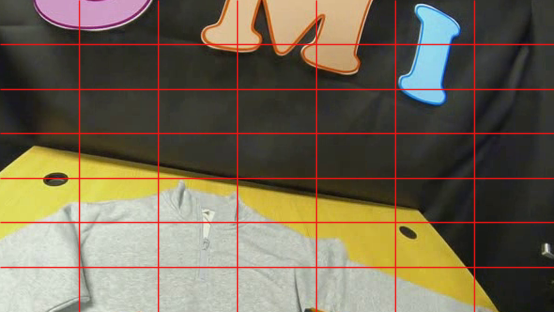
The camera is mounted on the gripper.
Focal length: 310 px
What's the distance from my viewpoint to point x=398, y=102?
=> Around 66.9 centimeters
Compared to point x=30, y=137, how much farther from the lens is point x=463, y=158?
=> Around 24.6 centimeters
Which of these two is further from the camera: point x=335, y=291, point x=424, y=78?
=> Point x=424, y=78
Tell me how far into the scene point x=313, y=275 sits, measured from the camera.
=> Around 46.2 centimeters
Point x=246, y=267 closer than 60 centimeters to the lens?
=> Yep
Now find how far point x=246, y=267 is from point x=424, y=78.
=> Around 62.5 centimeters
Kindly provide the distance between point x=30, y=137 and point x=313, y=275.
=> Around 72.3 centimeters
